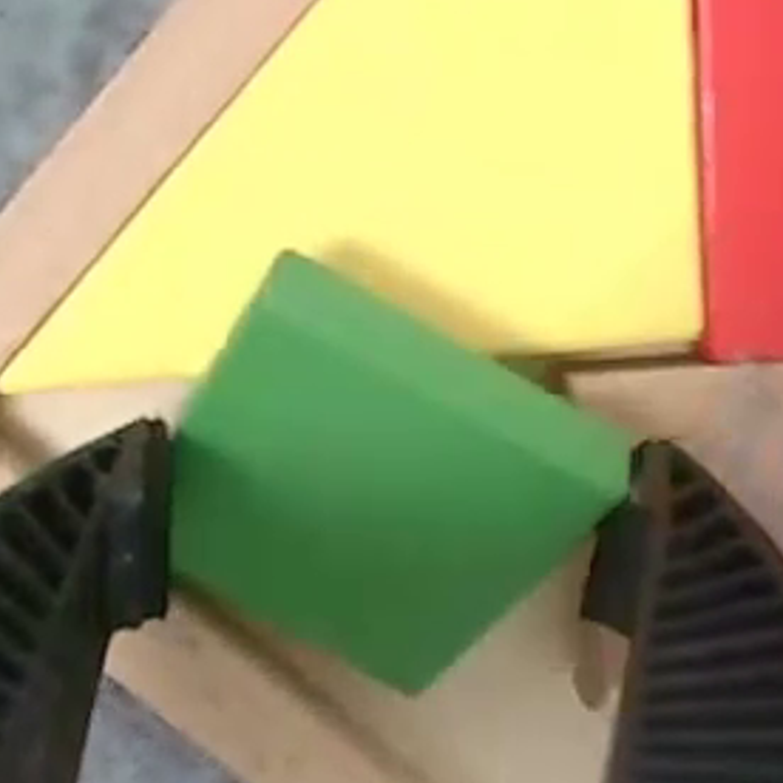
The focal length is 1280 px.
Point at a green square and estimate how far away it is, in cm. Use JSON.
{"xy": [381, 486], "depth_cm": 11.3}
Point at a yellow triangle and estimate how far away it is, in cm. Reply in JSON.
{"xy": [469, 129], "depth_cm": 11.8}
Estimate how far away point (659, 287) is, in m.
0.12
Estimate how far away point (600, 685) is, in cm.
12.9
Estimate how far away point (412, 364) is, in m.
0.11
